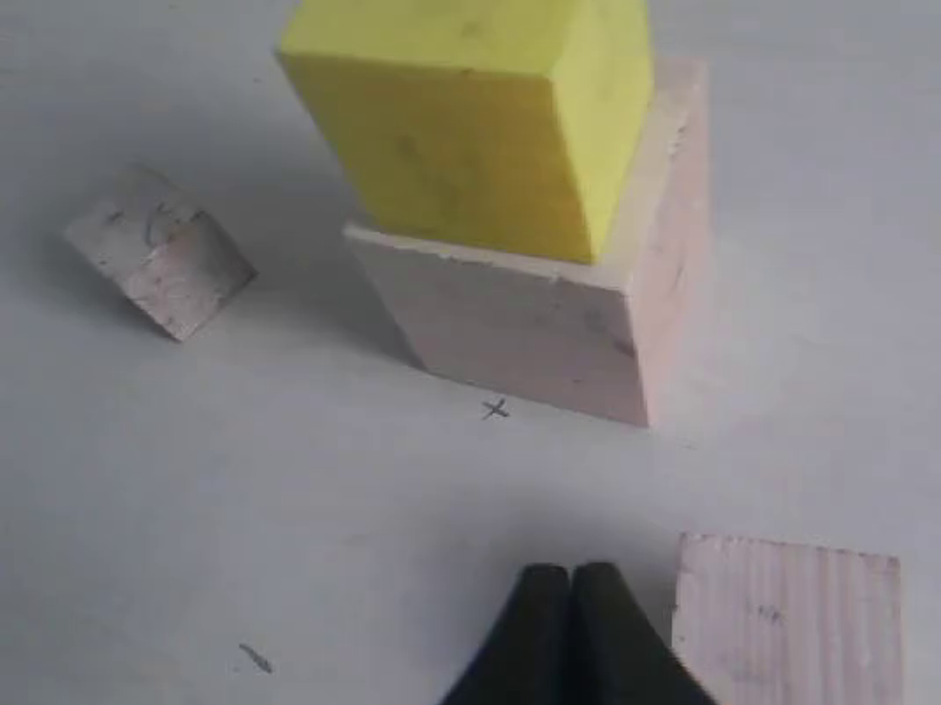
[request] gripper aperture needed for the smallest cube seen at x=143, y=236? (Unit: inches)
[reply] 1.5
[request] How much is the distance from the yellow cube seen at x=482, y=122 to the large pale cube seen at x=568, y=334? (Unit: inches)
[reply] 2.9
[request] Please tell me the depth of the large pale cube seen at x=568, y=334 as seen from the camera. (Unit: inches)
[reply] 9.3
